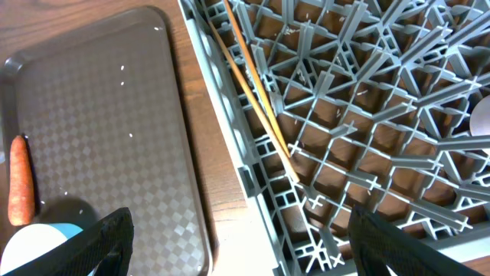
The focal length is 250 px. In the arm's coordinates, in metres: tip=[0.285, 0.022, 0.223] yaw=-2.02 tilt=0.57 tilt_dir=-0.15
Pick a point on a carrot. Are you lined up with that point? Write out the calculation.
Carrot: pixel (21, 195)
Where the gripper would land: (276, 183)
Gap right in the image ≈ -0.372 m
Gap up in the image ≈ -0.023 m
Image right, in the arm's axes = (cos(yaw), sin(yaw)) = (cos(-2.02), sin(-2.02)) = (-0.434, -0.901)
Image up, in the arm's axes = (-sin(yaw), cos(yaw)) = (0.901, -0.434)
Move = gap right × image right + gap up × image up = -0.372 × (-0.434, -0.901) + (-0.023) × (0.901, -0.434) = (0.141, 0.345) m
New position = tip + move = (0.285, 0.022) + (0.141, 0.345) = (0.426, 0.367) m
Distance to move = √(0.141² + 0.345²) = 0.373 m
Lined up (within 0.02 m)? 0.373 ≥ 0.02, so no
